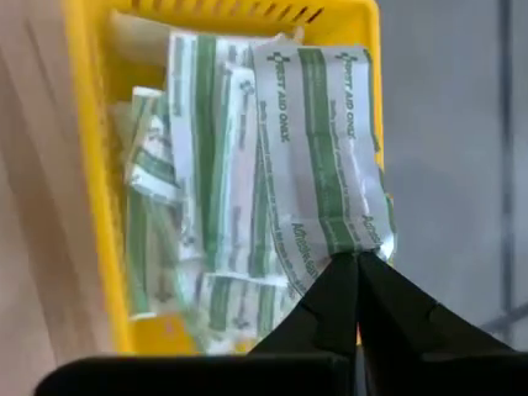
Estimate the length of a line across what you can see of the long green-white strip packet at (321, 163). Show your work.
Actual span ~ 3.1 cm
Edge pixels: (266, 172), (374, 156)
Span in the image = sqrt((374 - 266)**2 + (172 - 156)**2) = 109 px
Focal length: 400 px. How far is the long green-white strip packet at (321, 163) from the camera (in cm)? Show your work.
Distance = focal length * actual span / span in the image = 400 * 3.1 / 109 = 11.4 cm
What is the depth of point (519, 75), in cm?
151.4
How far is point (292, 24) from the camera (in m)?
0.17
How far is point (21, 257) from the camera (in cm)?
16.2
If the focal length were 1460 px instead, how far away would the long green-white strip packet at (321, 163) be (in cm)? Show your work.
Distance = focal length * actual span / span in the image = 1460 * 3.1 / 109 = 41.5 cm
